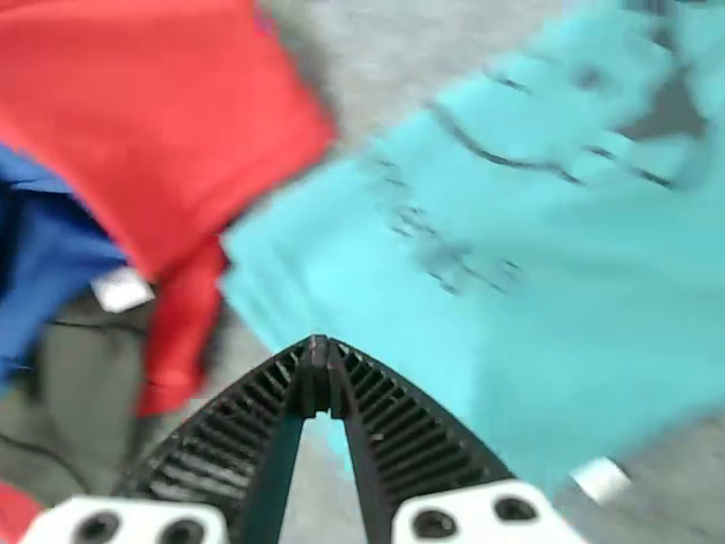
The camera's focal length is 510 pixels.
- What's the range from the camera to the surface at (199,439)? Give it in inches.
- 3.7 inches
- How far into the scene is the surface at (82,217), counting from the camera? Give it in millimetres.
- 223 millimetres
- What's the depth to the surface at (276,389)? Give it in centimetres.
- 11.3 centimetres
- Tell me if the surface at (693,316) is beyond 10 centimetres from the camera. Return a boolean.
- true
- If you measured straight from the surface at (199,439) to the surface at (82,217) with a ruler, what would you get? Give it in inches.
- 6.6 inches
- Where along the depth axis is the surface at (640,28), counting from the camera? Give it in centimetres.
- 19.8 centimetres
